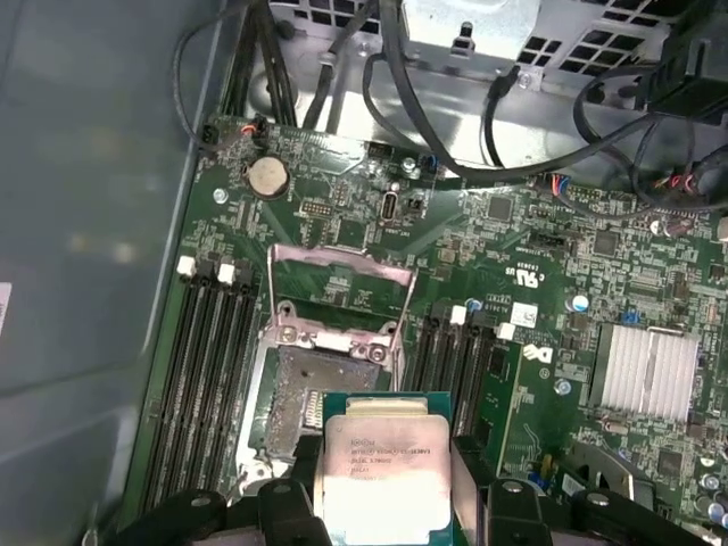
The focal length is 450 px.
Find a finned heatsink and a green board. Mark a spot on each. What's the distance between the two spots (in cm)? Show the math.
Finned heatsink: pixel (645, 366), depth ≈ 22.5 cm
Green board: pixel (506, 249), depth ≈ 23.7 cm
Gap in the image plane ≈ 8.9 cm
Depth gap = 23.7 − 22.5 = 1.2 cm
Distance = √(gap in the image plane² + depth gap²) = √(8.9² + 1.2²) = 9.0 cm
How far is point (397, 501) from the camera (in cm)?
15.2
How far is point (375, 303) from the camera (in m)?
0.235
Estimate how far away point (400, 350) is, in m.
0.231
